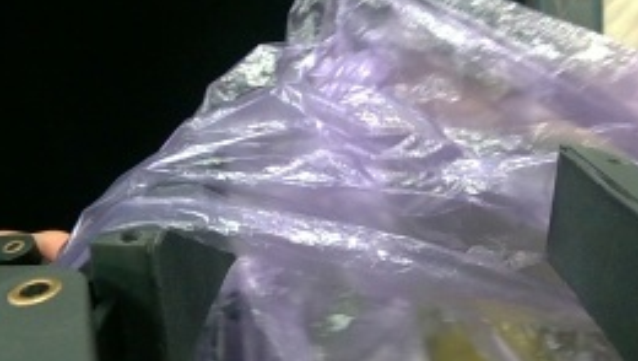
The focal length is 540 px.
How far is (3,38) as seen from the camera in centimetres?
98.0

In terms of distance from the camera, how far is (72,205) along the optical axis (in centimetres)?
116.8

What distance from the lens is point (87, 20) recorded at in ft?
3.476

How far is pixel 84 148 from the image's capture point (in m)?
1.143

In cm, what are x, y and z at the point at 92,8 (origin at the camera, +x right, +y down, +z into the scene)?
(-44.7, -34.0, 105.5)

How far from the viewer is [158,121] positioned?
123.2cm

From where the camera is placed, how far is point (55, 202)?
1.149 m

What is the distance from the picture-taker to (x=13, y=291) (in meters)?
0.069

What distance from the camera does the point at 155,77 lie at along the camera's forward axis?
1.194 metres

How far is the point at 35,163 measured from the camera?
1094mm

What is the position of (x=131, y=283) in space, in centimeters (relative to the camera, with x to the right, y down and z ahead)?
(-2.6, 1.4, 7.7)

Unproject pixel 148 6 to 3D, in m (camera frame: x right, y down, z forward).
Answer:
(-0.361, -0.371, 1.129)
